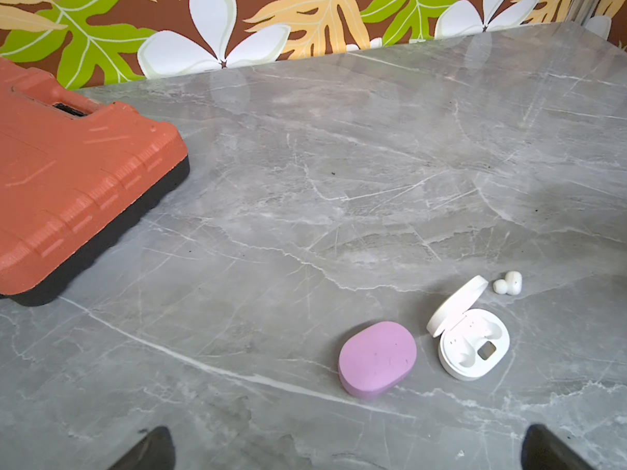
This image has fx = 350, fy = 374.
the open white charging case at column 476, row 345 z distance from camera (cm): 25.1
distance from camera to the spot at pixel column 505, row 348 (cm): 24.8
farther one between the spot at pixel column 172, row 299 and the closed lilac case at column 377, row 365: spot at pixel column 172, row 299
